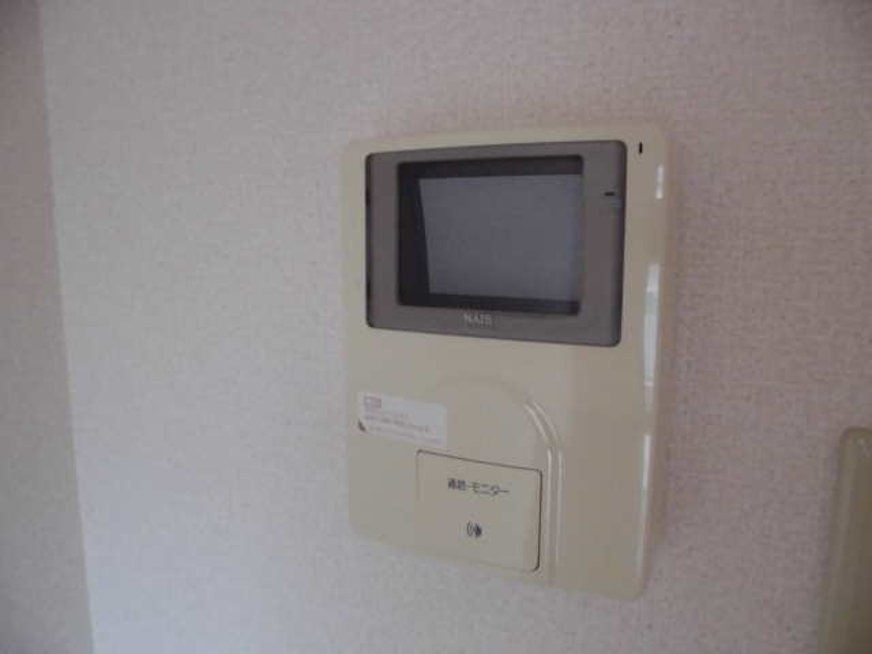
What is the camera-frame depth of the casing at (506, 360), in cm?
33.7
